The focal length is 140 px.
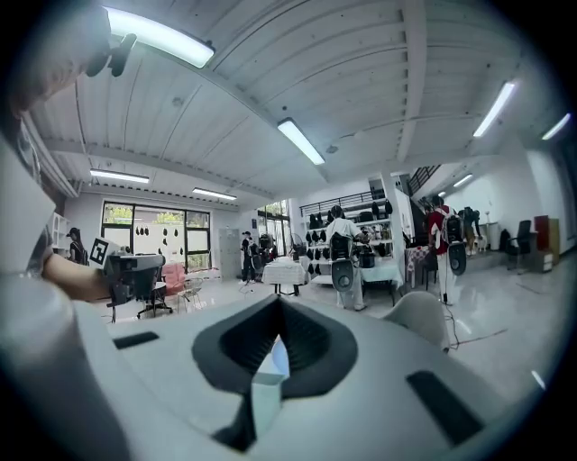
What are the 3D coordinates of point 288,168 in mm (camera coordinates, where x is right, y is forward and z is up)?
(113, 3086, 1463)

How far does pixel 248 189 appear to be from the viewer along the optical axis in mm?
3907

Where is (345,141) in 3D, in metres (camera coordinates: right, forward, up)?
(1.195, 2.211, 1.693)

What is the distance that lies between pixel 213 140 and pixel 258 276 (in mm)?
4145

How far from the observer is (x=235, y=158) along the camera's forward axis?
253.8 centimetres

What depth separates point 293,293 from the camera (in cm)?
290.2

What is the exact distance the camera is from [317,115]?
1.635 meters

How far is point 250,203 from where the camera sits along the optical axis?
5.299 metres

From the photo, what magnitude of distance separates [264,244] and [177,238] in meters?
3.249

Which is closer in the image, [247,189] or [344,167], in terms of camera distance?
[344,167]

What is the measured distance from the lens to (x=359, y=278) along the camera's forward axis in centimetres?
197.8

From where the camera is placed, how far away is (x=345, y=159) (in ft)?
9.209

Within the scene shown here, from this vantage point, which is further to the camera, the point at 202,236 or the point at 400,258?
the point at 202,236

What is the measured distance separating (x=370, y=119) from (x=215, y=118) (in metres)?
2.373

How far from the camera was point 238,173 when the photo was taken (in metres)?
3.108

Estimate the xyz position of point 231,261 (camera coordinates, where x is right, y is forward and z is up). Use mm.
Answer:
(-1958, 4887, -1189)

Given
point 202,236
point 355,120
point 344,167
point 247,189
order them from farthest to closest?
1. point 202,236
2. point 247,189
3. point 344,167
4. point 355,120

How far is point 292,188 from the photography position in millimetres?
4355

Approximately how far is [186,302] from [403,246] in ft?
16.875

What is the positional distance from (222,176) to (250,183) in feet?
2.702

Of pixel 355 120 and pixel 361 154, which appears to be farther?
pixel 361 154

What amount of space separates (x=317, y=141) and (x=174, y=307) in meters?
4.437

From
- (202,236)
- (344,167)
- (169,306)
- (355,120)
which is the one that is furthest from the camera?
(202,236)
